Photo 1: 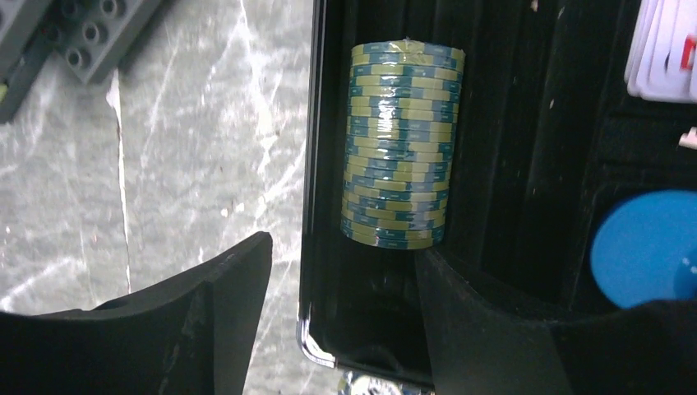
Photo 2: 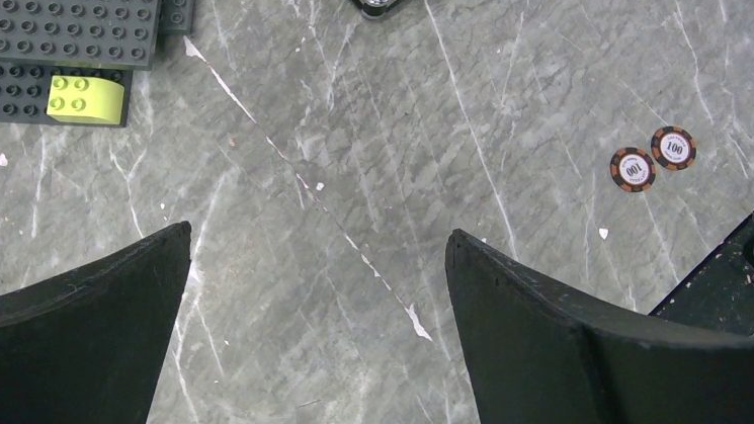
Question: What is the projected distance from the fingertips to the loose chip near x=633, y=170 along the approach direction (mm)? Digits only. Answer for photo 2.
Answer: 169

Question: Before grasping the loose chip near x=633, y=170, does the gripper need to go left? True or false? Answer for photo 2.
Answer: false

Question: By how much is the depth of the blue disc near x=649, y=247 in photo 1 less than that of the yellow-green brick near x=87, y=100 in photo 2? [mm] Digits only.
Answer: 203

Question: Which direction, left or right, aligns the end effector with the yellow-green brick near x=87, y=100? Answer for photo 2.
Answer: left

